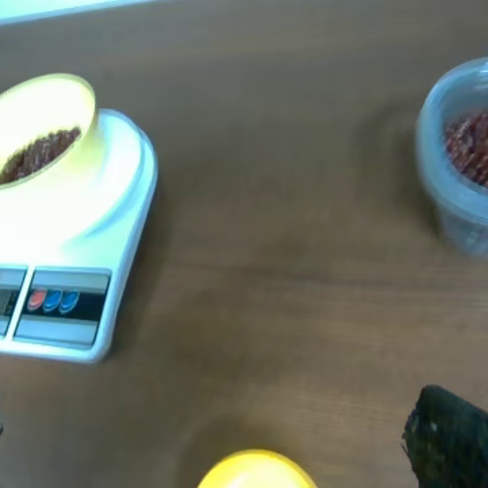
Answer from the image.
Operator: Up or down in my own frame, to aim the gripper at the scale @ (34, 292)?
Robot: down
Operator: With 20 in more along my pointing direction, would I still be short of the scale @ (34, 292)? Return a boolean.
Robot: false
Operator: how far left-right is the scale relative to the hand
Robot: 5.1 in left
